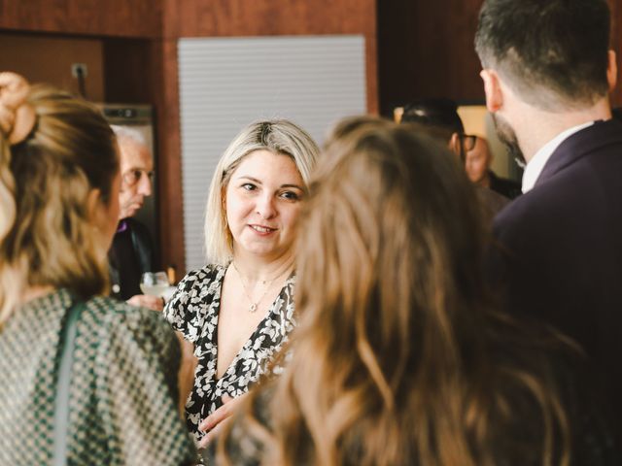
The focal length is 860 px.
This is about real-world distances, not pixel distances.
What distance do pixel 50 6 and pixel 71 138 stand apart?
440cm

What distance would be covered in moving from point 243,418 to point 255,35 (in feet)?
16.2

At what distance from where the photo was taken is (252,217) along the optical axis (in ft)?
8.09

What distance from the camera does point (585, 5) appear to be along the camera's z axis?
5.18 ft

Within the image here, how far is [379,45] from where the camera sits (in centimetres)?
675

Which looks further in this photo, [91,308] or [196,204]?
[196,204]

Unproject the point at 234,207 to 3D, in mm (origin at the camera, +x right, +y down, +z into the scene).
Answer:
(-221, -75, 2496)

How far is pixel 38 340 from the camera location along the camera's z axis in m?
1.35

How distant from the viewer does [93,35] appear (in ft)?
18.5

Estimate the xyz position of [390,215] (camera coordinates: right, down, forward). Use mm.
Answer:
(102, -23, 1114)

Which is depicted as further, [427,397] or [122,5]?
[122,5]

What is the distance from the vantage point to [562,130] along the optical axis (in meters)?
1.60

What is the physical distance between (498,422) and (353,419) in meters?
0.19

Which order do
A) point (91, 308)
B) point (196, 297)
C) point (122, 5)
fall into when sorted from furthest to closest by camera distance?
point (122, 5)
point (196, 297)
point (91, 308)

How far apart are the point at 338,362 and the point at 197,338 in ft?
4.40

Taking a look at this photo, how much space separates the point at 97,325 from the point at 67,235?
163 mm

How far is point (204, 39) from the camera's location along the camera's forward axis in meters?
5.81

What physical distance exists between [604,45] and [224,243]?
1.38 meters

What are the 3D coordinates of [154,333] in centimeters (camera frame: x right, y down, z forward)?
(-26, 17, 142)

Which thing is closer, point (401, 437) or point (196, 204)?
point (401, 437)

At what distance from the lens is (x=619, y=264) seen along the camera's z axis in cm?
146

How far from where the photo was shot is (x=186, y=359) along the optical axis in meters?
1.52

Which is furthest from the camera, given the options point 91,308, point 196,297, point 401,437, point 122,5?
point 122,5
